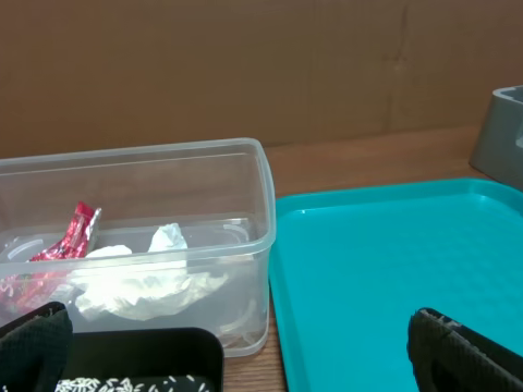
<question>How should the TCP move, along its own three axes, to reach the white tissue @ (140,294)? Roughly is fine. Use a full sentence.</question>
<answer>The gripper should go 0.07 m left, 0.10 m down and 0.12 m forward.</answer>
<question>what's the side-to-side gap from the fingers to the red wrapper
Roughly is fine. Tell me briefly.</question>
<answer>0.15 m left, more or less.</answer>
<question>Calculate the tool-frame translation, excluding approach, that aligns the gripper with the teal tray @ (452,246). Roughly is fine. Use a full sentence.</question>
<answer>It's 0.21 m right and 0.13 m down in the gripper's frame.</answer>
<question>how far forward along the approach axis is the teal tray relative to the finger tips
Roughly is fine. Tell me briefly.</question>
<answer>Still 0.23 m.</answer>
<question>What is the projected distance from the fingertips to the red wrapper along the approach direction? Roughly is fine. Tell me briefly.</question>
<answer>0.11 m.</answer>
